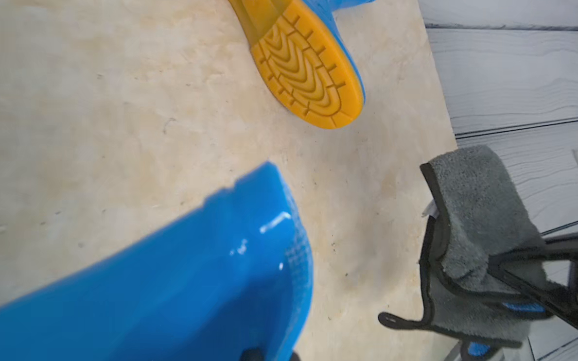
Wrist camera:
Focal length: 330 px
How far into the scene is the spot at pixel column 241, row 43, counting from the camera?
Depth: 33.7 centimeters.
The spot at pixel column 71, row 188 or the spot at pixel column 330, row 344: which one is farther away from the camera?
I think the spot at pixel column 330, row 344.
ok so the spot at pixel column 560, row 145 and the spot at pixel column 344, row 139, which one is further away from the camera in this shot
The more distant is the spot at pixel column 560, row 145.
